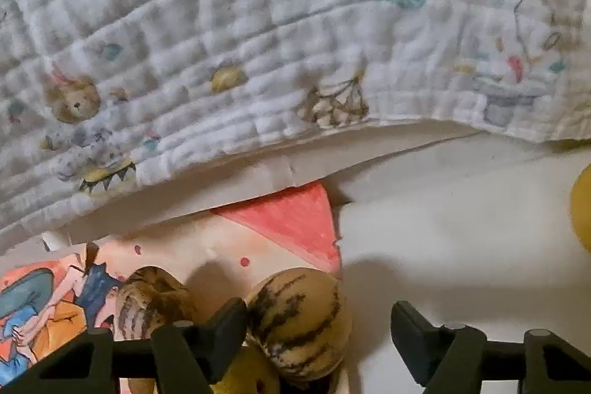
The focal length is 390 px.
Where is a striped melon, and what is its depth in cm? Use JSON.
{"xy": [298, 313], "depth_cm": 15.8}
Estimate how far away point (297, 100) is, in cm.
17.2
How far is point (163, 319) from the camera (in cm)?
19.0
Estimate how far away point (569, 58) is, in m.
0.135
